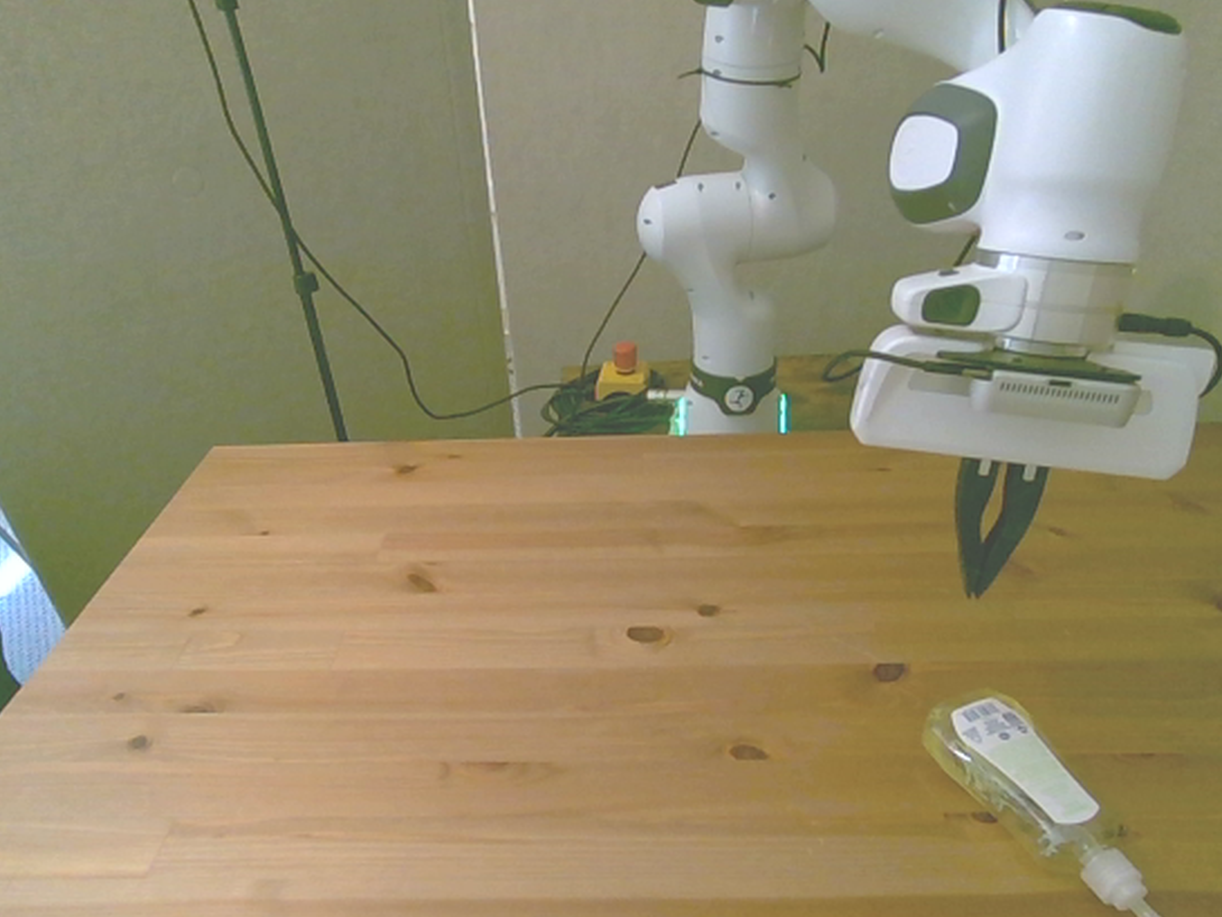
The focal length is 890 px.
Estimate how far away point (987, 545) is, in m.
0.58
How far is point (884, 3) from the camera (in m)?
0.66
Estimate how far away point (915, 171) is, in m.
0.55
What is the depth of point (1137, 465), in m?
0.53
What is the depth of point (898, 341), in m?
0.53
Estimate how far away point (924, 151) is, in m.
0.54
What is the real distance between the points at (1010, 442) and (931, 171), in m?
0.17
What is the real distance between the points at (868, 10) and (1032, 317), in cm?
31.8
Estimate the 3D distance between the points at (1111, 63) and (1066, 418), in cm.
19.1
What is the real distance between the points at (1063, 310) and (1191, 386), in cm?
9.7
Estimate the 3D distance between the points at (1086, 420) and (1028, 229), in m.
0.12
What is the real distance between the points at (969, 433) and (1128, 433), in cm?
8.9
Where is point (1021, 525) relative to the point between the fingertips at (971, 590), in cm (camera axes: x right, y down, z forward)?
1.8, -4.5, -3.2
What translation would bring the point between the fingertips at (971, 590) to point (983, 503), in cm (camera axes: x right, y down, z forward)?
-0.6, -5.9, -3.2
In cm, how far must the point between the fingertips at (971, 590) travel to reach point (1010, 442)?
11.0
